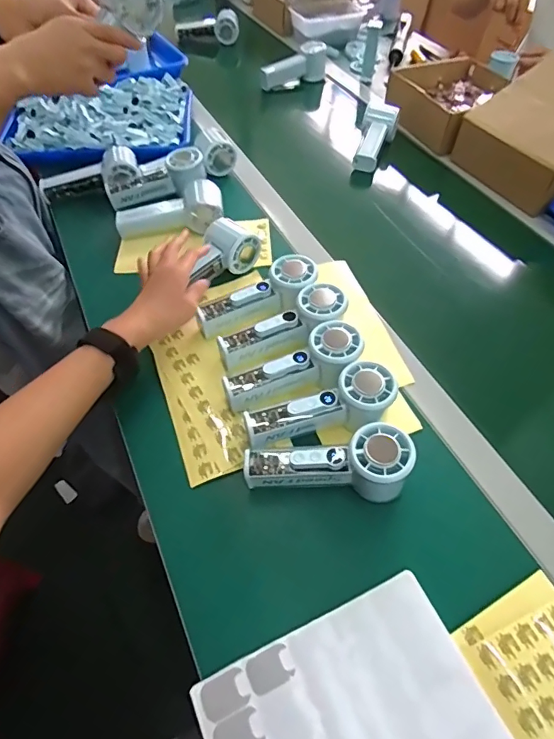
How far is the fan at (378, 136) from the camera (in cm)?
79.5
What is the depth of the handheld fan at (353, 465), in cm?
43.2
